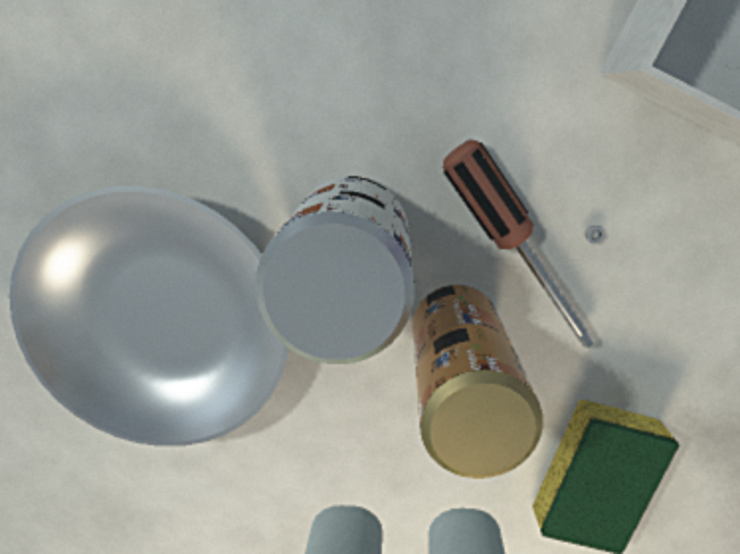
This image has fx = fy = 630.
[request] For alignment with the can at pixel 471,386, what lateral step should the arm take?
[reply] Right by 0.026m.
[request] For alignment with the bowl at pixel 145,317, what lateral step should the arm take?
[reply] Left by 0.163m.
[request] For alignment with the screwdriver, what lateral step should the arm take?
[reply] Right by 0.051m.
